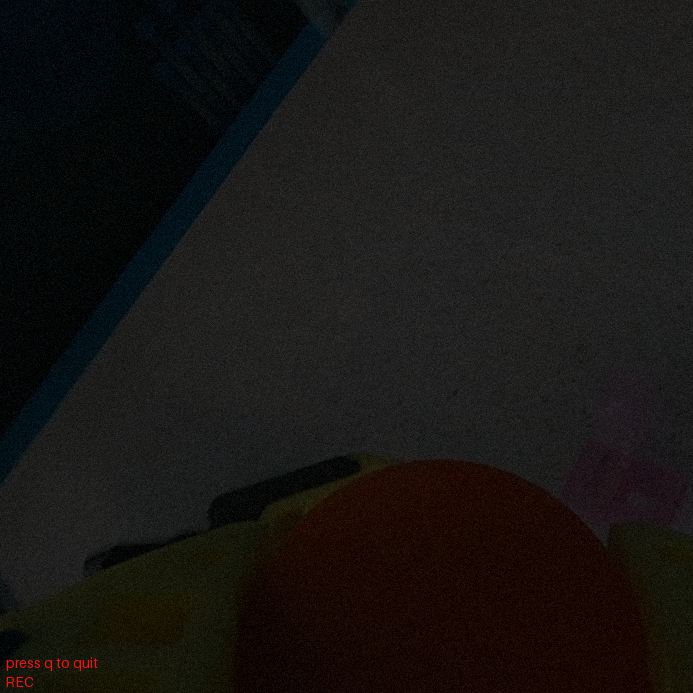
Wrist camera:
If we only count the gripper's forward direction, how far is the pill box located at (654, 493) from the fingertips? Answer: 17.6 cm.
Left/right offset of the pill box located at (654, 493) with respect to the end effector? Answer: 10.5 cm right.
